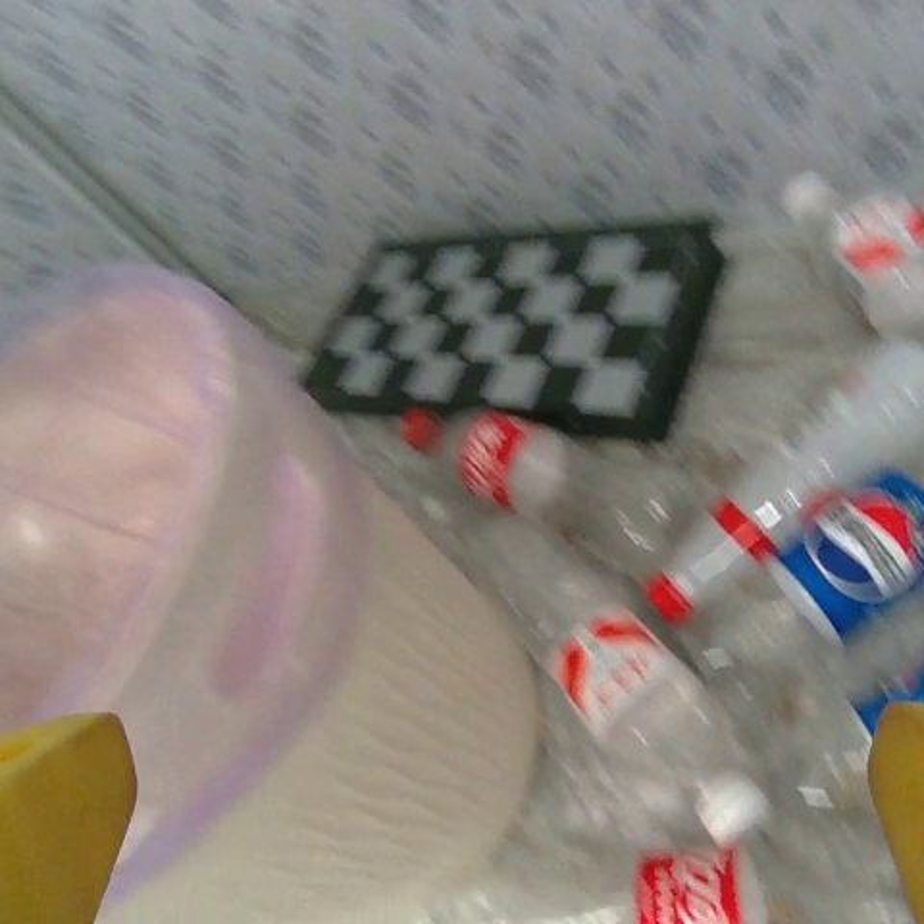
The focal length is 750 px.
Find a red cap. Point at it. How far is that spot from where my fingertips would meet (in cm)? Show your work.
Where the fingertips would meet: at (503, 747), depth ≈ 9.3 cm
Red cap: at (661, 591), depth ≈ 44.2 cm
Ahead = object depth − fingertip depth = 44.2 − 9.3 = 34.9 cm
Right of the fingertips ≈ 9.6 cm
Down from the fingertips ≈ 4.0 cm
Distance = √(ahead² + right² + down²) = √(34.9² + 9.6² + 4.0²) = 36.4 cm
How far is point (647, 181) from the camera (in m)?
0.620
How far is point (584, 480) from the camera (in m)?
0.528
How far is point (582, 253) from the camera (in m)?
0.612
